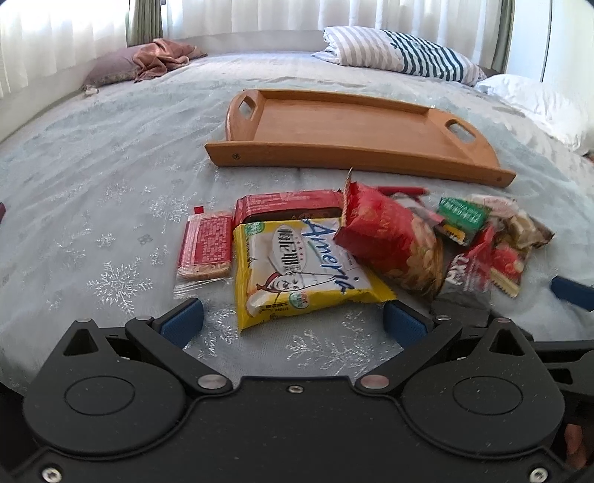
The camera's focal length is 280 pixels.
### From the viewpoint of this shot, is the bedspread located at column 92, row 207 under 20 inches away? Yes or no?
Yes.

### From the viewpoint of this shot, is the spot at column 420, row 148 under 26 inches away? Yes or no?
Yes.

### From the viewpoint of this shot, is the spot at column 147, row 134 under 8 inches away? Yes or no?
No.

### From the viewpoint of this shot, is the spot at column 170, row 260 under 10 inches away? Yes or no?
Yes.

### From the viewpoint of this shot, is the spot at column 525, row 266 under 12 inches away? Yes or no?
Yes.

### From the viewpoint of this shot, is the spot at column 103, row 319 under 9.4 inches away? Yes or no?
Yes.

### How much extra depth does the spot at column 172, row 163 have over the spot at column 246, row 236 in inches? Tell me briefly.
Just about 4.1 inches.

